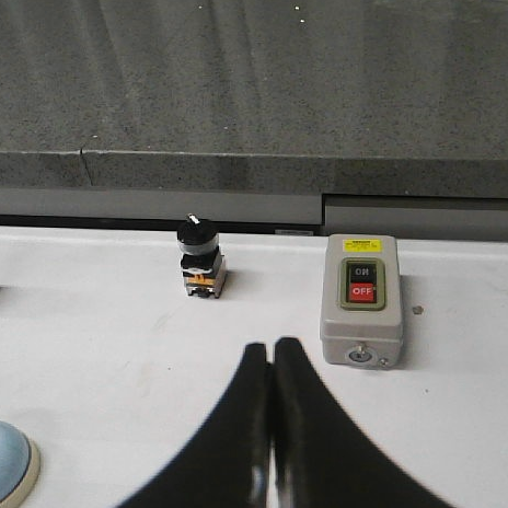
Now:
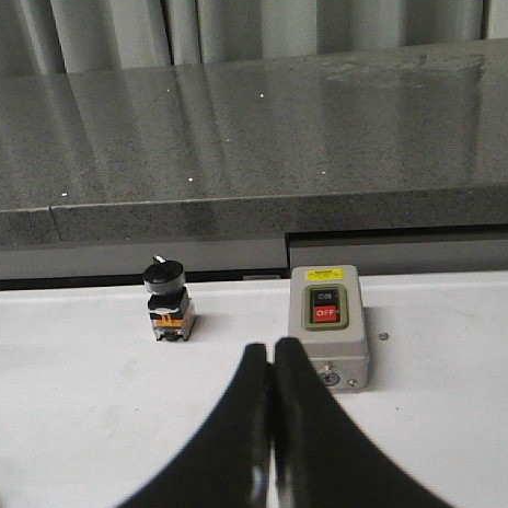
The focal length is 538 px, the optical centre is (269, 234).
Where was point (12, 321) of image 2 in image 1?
[45, 262]
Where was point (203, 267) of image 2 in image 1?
[236, 218]
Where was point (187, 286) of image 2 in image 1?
[220, 241]
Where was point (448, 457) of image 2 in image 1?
[475, 447]
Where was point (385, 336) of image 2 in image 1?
[419, 310]
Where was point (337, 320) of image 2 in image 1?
[374, 300]
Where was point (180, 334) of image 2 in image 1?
[211, 291]
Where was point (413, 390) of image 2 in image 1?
[444, 372]
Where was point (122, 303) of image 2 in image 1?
[154, 251]
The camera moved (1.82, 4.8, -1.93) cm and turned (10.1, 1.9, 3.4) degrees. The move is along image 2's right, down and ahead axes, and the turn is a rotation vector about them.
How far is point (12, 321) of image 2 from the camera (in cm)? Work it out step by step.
In image 1: (45, 262)
Lens distortion: small
Without the rotation = (45, 262) rotated by (-10.1, -1.9, -3.4) degrees = (22, 375)
Parallax in y = 375 − 321 = 54 px
Pixels from centre = 375 − 234 = 141 px
Depth = (focal length × move down − pixels from centre × move ahead) ÷ parallax = (538 × 4.8 − 141 × (-1.93)) ÷ 54 = (2582.4 − (-272.13)) ÷ 54 = 2854.53 ÷ 54 = 52.9 cm
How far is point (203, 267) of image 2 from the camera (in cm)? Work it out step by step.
In image 1: (236, 218)
Lens distortion: small
Without the rotation = (236, 218) rotated by (-10.1, -1.9, -3.4) degrees = (220, 316)
Parallax in y = 316 − 267 = 49 px
Pixels from centre = 316 − 234 = 82 px
Depth = (focal length × move down − pixels from centre × move ahead) ÷ parallax = (538 × 4.8 − 82 × (-1.93)) ÷ 49 = (2582.4 − (-158.26)) ÷ 49 = 2740.66 ÷ 49 = 55.9 cm
